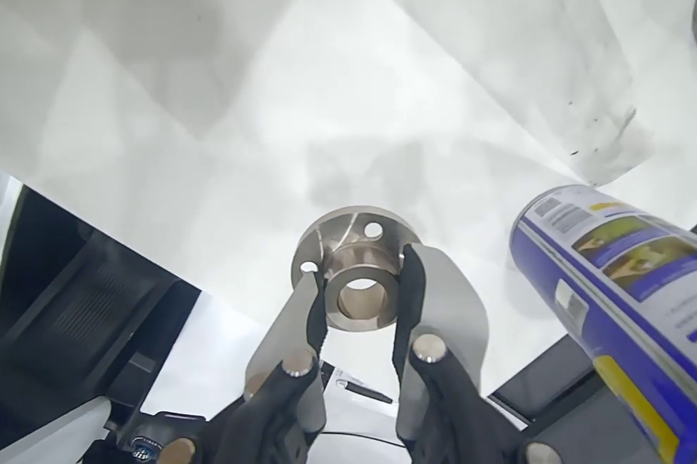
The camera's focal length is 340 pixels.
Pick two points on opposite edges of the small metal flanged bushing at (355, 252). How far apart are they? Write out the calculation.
True size ~ 5.1 cm
Opposite edges: (332, 327), (370, 207)
Size in the image = sqrt((370 - 332)**2 + (327 - 207)**2) = 126 px
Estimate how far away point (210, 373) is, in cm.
59.7
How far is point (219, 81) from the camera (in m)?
0.184
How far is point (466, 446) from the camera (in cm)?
6.6
